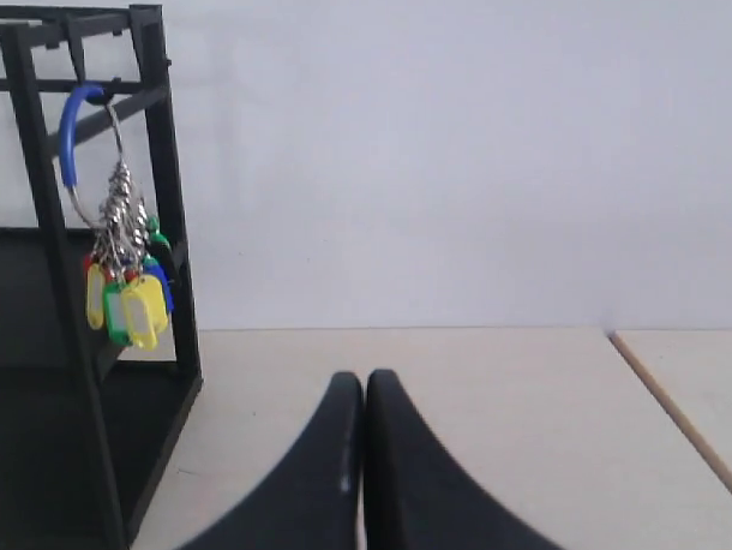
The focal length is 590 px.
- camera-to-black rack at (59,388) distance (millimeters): 388
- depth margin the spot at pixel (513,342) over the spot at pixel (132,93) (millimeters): 302
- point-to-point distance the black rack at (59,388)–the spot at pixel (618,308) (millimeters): 644
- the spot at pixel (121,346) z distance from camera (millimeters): 428
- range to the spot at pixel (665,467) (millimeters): 555
